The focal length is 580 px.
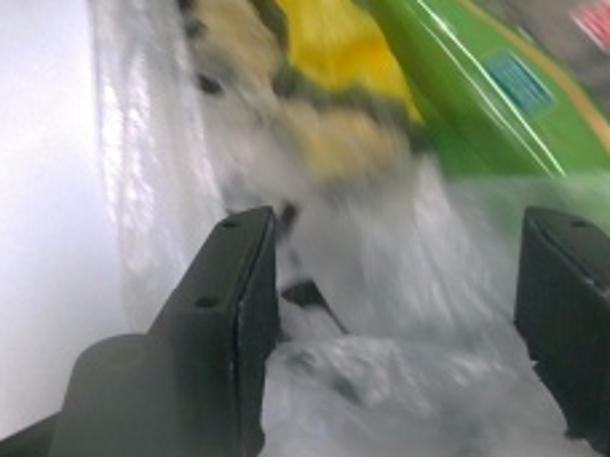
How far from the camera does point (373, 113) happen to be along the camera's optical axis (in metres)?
0.108

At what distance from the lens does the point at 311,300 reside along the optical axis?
10.2 centimetres

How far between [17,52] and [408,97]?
11.1 cm

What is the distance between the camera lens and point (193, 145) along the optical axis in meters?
0.118

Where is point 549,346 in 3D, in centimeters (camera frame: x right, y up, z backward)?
(3.6, -1.7, -8.2)

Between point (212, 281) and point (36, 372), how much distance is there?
0.073 m

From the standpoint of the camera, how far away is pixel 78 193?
5.56 inches

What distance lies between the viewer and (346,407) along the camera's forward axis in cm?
9.6

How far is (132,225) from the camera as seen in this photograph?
0.116 meters

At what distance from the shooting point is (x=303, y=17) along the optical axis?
12.1cm

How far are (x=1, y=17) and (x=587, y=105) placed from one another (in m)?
0.153

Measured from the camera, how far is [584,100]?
11.7 centimetres

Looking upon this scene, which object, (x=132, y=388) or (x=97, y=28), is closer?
(x=132, y=388)

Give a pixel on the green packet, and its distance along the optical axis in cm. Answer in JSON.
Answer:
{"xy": [587, 36], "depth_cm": 12.0}

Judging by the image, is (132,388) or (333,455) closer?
(132,388)

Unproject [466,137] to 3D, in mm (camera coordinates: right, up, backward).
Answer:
(29, 16, -102)

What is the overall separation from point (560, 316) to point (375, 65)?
0.190 feet

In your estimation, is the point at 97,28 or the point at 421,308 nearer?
the point at 421,308
